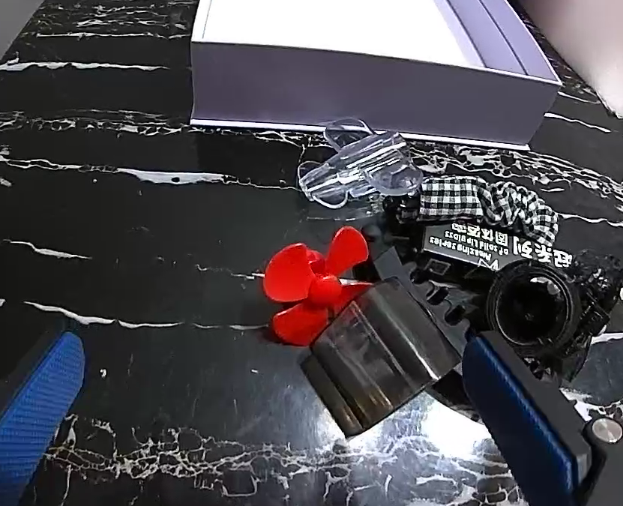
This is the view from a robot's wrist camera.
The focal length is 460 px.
the red fan near (316, 280) distance from lens ... 18.7 cm
larger camera distance the black labelled box near (474, 247) or the point at (172, 88) ... The point at (172, 88)
the checked scrunchie near (489, 202) distance from viewpoint ... 21.7 cm
